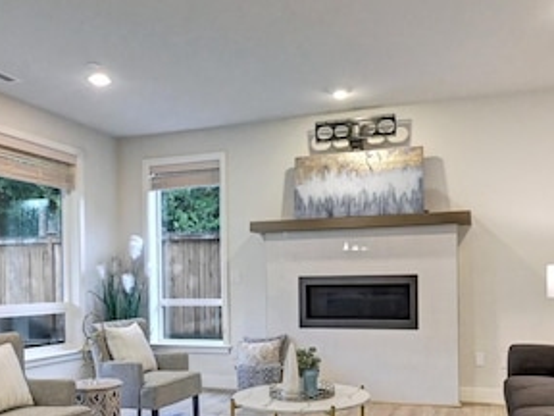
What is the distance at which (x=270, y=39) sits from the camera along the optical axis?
3.81m

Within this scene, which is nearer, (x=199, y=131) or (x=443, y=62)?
(x=443, y=62)

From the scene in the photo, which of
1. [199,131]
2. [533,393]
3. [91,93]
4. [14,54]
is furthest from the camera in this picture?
[199,131]

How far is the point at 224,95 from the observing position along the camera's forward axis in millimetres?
4895

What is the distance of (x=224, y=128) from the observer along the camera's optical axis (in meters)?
5.89

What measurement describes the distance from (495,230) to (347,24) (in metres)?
2.34

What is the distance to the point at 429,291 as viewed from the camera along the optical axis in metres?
4.69

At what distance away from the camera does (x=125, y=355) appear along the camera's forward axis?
4011 millimetres

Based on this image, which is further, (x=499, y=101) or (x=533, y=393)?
(x=499, y=101)

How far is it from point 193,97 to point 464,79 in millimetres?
2297

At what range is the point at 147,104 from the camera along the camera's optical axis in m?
5.17

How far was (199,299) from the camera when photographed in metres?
5.87

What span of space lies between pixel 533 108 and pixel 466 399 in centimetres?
265

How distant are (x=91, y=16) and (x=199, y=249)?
292cm

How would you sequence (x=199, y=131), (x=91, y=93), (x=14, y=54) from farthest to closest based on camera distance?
(x=199, y=131) → (x=91, y=93) → (x=14, y=54)

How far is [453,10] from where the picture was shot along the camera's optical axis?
11.0 ft

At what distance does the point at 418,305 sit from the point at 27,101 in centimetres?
392

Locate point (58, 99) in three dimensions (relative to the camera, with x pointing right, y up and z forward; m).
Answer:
(-1.89, 0.91, 5.05)

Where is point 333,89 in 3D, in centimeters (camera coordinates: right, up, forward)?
(50, 97, 473)

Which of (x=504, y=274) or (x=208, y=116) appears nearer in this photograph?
(x=504, y=274)

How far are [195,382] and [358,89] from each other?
9.09 feet

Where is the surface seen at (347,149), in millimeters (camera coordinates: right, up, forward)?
(694, 537, 5308)

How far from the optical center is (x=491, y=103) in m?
4.91
